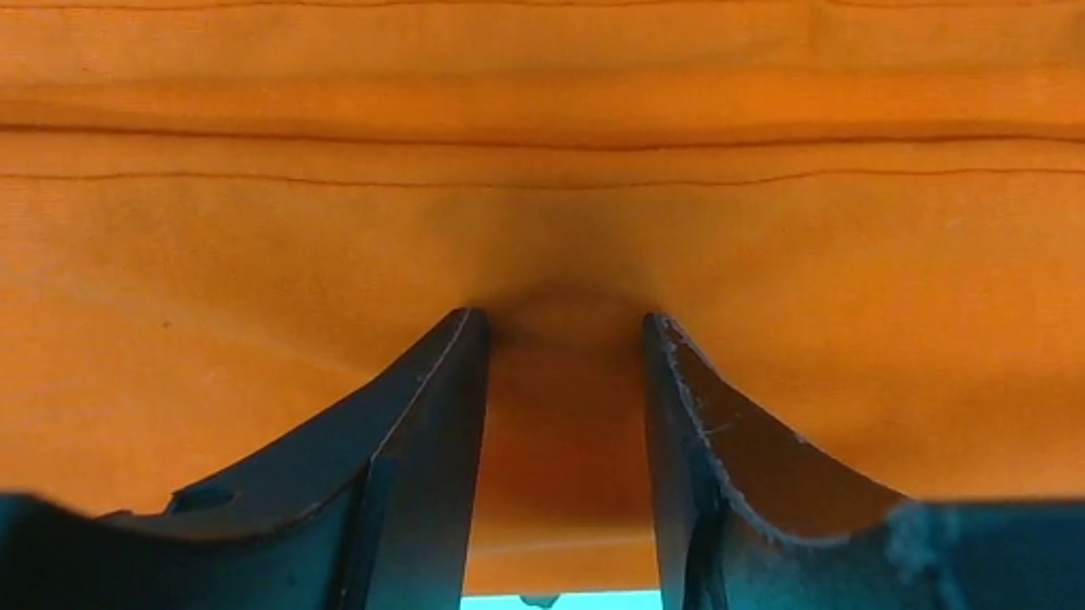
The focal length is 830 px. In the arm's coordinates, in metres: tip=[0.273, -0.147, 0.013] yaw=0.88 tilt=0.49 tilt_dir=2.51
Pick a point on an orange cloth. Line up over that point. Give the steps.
Orange cloth: pixel (819, 15)
Going straight down, the gripper lands at: (562, 329)
Error right in the image ≈ 0.039 m
Error up in the image ≈ 0.057 m
Image right, in the arm's axes = (cos(yaw), sin(yaw)) = (cos(0.88), sin(0.88)) = (0.637, 0.771)
Image up, in the arm's axes = (-sin(yaw), cos(yaw)) = (-0.771, 0.637)
Move = error right × image right + error up × image up = 0.039 × (0.637, 0.771) + 0.057 × (-0.771, 0.637) = (-0.019, 0.066) m
New position = tip + move = (0.273, -0.147) + (-0.019, 0.066) = (0.254, -0.081) m
Length of the move = √((-0.019)² + 0.066²) = 0.069 m
Lined up before moving (within 0.02 m)? 0.069 ≥ 0.02, so no
